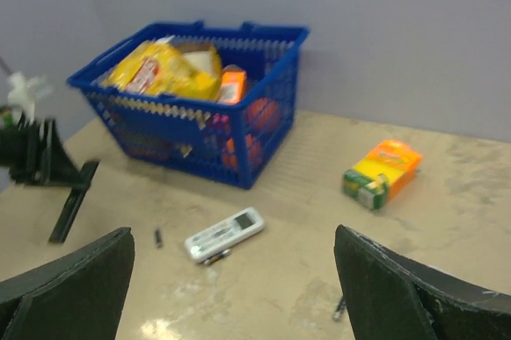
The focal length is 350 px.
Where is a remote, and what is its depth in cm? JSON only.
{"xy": [245, 223], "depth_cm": 57.3}
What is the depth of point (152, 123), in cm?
62.8
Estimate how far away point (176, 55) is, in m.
0.652
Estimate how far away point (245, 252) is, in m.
0.558
